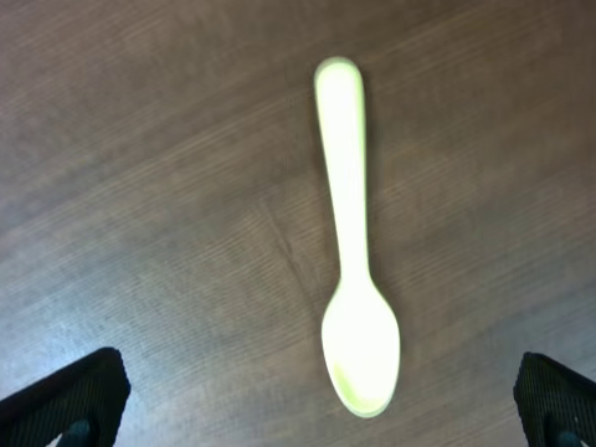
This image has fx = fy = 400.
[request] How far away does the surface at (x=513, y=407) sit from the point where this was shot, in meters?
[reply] ~0.171 meters
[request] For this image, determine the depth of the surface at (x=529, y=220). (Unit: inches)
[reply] ~7.1 inches
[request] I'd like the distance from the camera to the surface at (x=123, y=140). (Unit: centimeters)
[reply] ~21.1 centimeters
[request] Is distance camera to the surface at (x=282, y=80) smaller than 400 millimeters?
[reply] Yes
